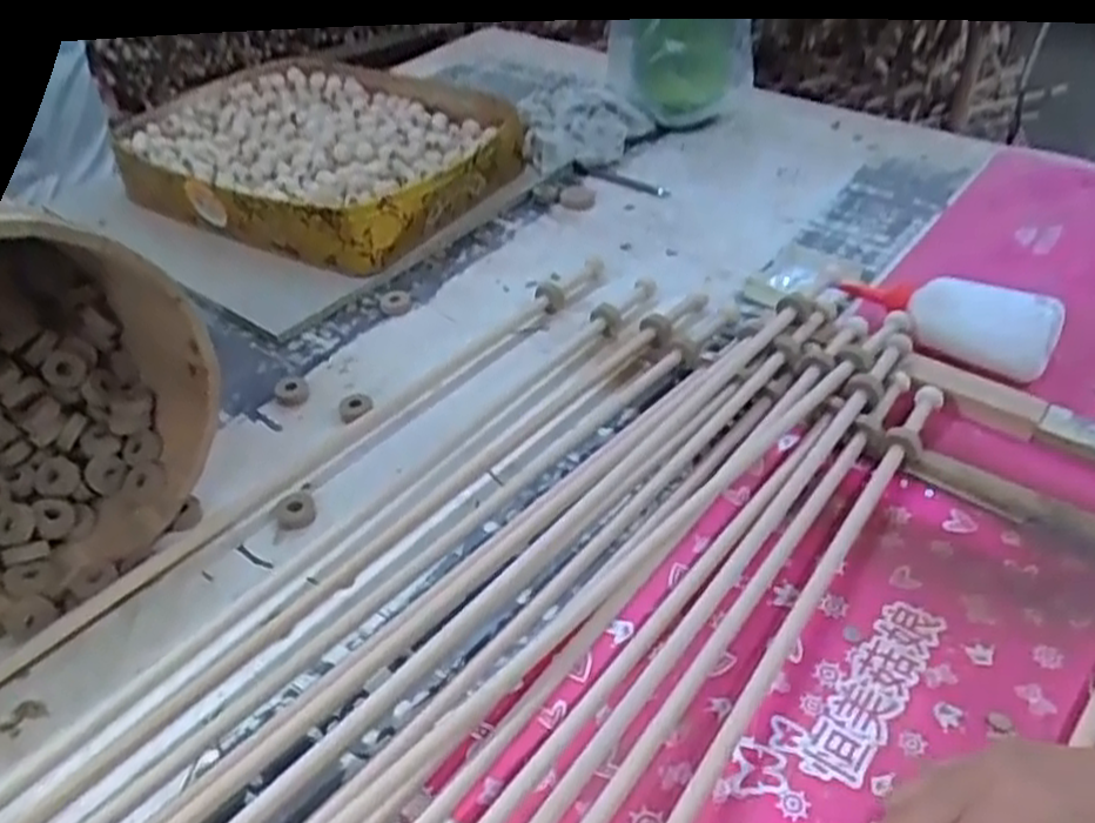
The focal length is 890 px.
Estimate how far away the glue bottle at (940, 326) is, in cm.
70.1
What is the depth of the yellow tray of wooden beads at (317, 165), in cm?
95.8
